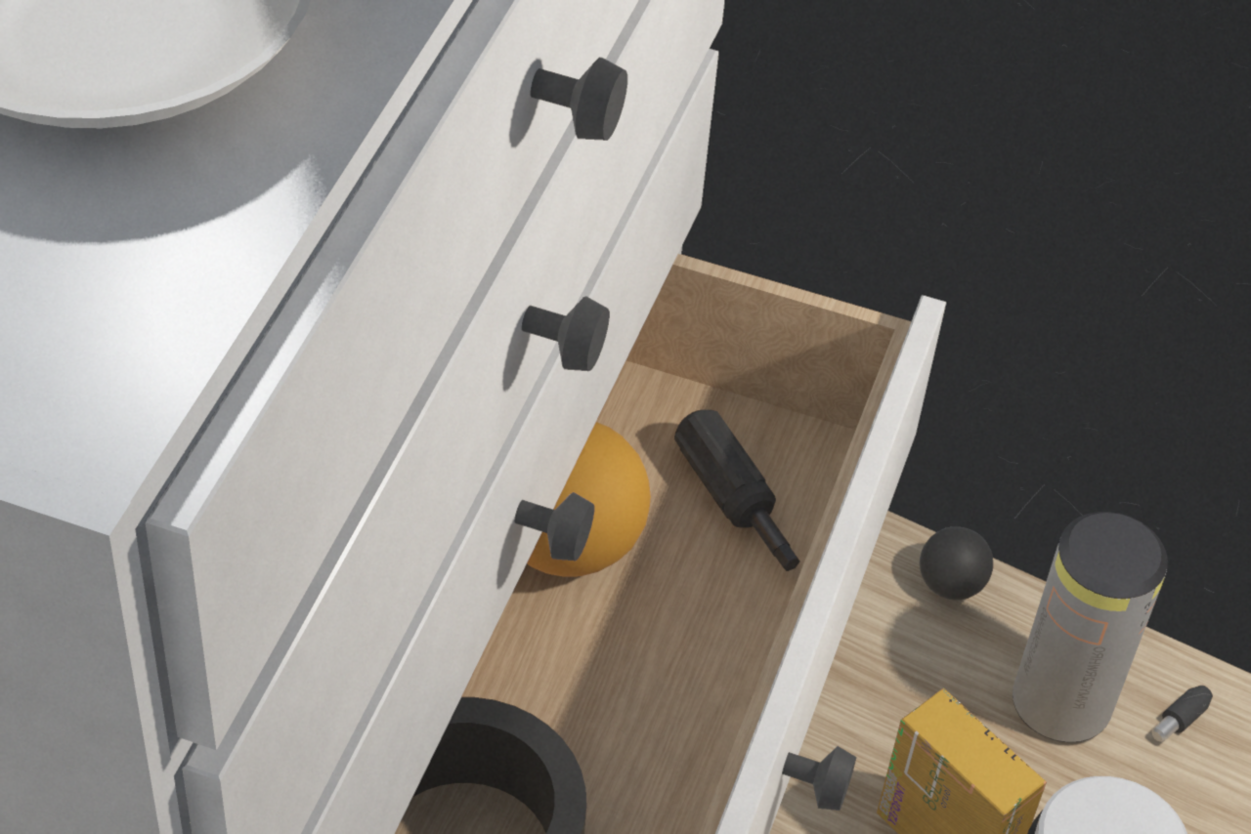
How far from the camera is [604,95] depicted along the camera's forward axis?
30.18 inches

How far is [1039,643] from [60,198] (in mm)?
684

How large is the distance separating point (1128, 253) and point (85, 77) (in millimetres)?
2094

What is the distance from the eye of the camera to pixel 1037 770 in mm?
1229

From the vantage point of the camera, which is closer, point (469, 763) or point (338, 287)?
point (338, 287)

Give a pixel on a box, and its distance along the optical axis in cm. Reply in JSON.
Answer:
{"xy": [956, 775], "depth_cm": 112.6}

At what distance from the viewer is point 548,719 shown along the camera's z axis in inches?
42.55

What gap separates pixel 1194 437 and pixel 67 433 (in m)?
2.010

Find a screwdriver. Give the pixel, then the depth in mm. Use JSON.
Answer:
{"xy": [732, 479], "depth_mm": 1147}

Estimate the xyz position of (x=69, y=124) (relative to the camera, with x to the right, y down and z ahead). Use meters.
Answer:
(-0.149, -0.078, 0.638)

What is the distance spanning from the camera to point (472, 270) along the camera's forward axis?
776 millimetres

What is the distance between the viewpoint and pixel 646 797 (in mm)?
1057

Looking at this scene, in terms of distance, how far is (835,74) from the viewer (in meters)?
2.811

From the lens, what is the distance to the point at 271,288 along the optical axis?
2.075 ft

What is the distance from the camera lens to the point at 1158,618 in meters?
2.310

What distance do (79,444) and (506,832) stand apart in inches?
19.28

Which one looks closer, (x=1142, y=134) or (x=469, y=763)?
(x=469, y=763)

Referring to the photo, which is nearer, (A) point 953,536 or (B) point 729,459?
(B) point 729,459

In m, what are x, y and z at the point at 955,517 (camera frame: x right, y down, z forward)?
(0.330, 0.100, 2.379)
